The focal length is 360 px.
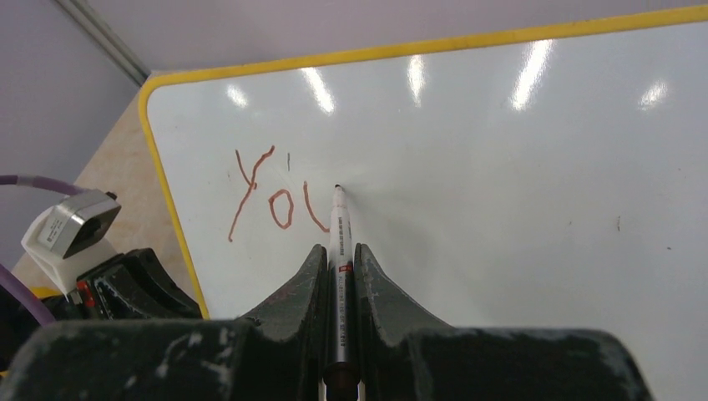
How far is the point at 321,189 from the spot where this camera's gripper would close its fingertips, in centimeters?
7.7

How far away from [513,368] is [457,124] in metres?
0.166

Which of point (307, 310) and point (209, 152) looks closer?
point (307, 310)

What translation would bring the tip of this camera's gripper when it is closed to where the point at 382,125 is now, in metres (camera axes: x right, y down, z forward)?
(0.019, -0.062, 0.045)

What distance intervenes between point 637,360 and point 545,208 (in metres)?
0.118

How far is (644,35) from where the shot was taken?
14.9cm

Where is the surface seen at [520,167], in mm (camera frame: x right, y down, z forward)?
(85, -18, 184)

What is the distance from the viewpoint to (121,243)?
50.3 centimetres

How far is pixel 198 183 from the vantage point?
240 mm

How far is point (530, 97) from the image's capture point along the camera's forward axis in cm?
16.9

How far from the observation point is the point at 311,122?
20.3cm

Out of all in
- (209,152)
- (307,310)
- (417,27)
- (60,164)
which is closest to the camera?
(307,310)

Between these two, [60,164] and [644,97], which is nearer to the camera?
[644,97]

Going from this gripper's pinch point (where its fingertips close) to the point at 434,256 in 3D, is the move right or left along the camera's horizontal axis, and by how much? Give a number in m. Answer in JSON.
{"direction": "right", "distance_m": 0.052}

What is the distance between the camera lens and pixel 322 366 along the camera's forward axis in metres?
0.091

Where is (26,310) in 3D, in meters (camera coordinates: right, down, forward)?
(-0.255, 0.083, 0.277)

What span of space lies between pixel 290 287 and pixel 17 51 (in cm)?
73.6

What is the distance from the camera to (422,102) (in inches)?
7.23

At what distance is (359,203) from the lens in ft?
0.707

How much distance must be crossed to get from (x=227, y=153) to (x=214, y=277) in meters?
0.103

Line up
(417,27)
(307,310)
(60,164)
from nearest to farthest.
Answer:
(307,310) < (417,27) < (60,164)

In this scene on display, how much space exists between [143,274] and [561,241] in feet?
1.015

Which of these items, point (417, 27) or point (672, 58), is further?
point (417, 27)

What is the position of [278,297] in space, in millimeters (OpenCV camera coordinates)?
(-19, 24, 91)

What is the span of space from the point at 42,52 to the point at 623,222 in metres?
0.812

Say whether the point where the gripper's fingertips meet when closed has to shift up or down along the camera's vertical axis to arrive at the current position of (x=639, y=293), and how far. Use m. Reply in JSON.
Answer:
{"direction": "down", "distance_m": 0.029}

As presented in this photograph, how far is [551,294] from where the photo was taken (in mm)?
210
